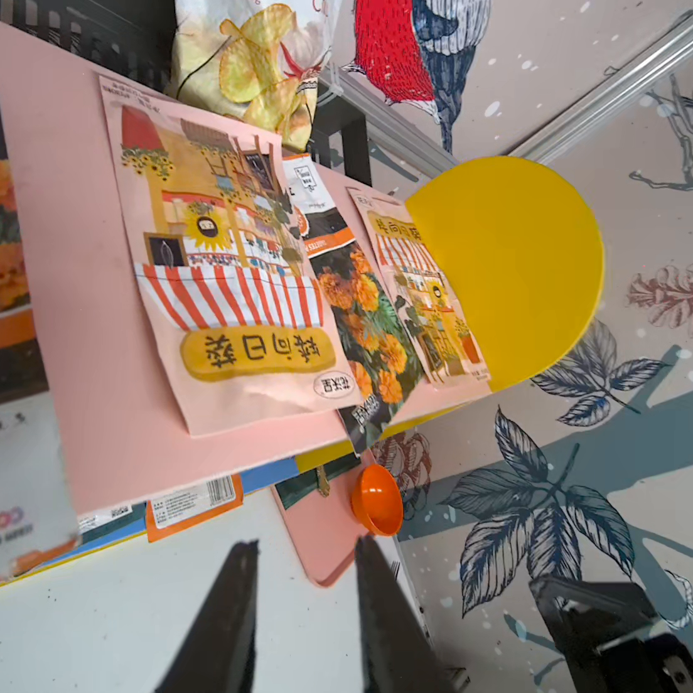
To hold on to the bag at x=236, y=304 for as long as possible while panning, which way should the camera go, left or right?
=> left
With pixel columns counted from the left edge, is the bag at x=236, y=304's column minus the centre column positive or negative?
=> negative
